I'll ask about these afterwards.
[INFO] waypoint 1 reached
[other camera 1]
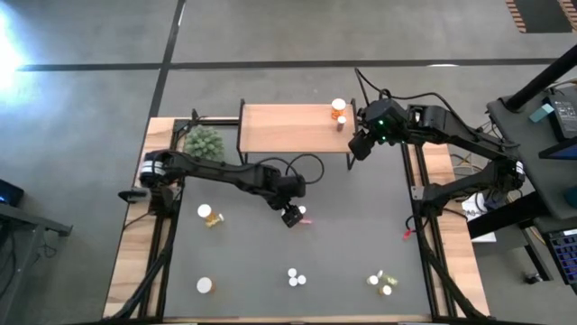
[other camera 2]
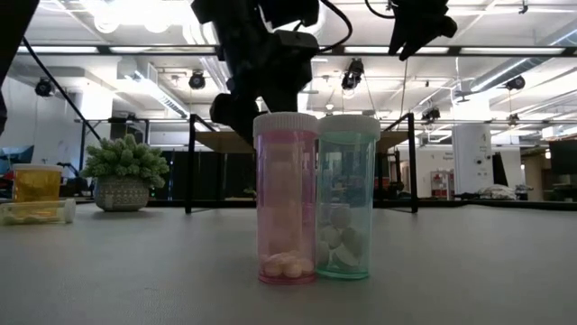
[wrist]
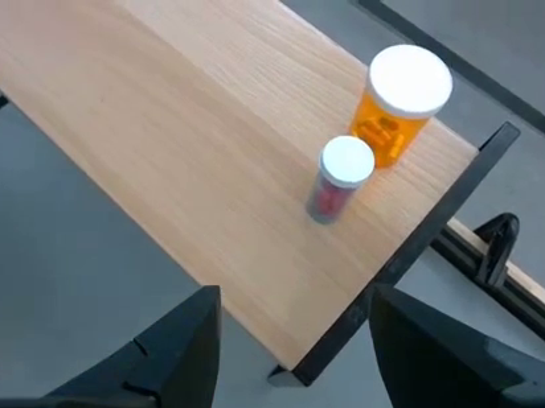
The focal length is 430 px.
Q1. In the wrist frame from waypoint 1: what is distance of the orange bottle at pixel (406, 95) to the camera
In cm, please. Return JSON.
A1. {"value_cm": 22.2}

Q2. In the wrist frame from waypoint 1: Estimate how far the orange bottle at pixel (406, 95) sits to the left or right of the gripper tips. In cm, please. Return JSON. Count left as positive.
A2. {"left_cm": -6.3}

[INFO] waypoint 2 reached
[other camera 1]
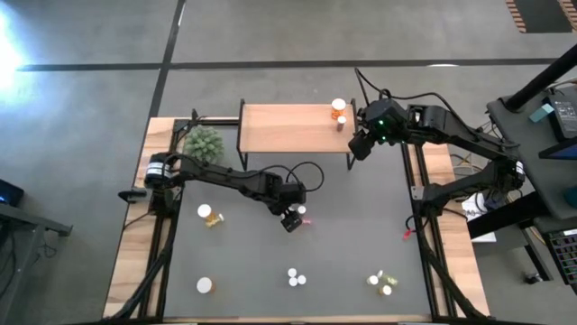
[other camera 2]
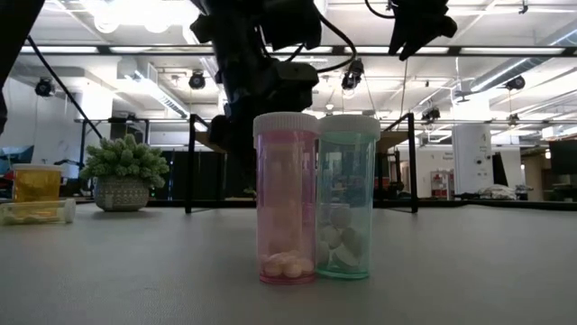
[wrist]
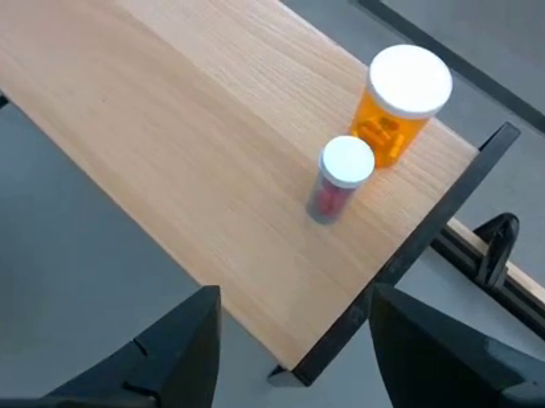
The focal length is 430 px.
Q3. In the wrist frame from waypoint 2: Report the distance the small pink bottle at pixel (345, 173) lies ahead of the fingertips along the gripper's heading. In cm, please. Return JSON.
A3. {"value_cm": 11.2}

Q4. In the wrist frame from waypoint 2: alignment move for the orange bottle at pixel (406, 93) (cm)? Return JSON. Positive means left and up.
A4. {"left_cm": -6.4, "up_cm": 4.7}

